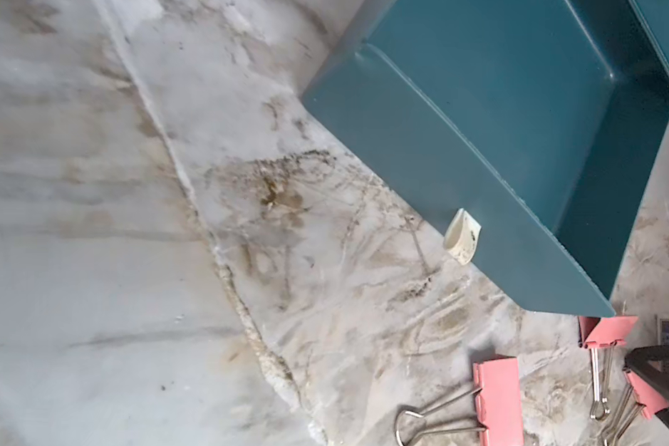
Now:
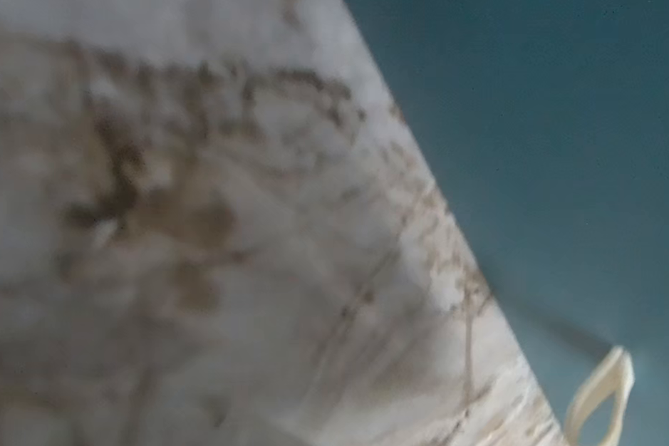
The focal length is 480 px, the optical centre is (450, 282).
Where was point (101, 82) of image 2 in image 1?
[263, 167]
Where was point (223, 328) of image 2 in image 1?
[306, 233]
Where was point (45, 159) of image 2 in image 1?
[255, 188]
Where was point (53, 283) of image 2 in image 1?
[262, 219]
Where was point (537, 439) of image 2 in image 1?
[492, 305]
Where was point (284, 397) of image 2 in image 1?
[333, 259]
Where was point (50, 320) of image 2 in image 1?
[262, 229]
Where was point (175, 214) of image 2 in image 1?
[286, 198]
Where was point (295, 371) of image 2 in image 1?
[335, 250]
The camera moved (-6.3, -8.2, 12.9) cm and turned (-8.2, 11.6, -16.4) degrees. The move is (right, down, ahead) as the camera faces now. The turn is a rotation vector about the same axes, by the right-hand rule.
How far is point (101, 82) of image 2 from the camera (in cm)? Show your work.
In image 1: (263, 167)
Lens distortion: small, but non-square pixels can throw off triangulation
Estimated depth ≈ 5.2 cm
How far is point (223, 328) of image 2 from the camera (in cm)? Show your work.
In image 1: (306, 233)
Lens distortion: small
Corrected for the turn = (306, 233) rotated by (8.2, -11.6, 16.4) degrees = (219, 97)
Shift in y = 97 − 328 = -231 px
Pixels from centre = 97 − 282 = -185 px
Depth = (focal length × move down − pixels from centre × move ahead) ÷ shift = (480 × (-8.2) − (-185) × 12.9) ÷ (-231) = (-3936 − (-2386.5)) ÷ (-231) = -1549.5 ÷ (-231) = 6.7 cm
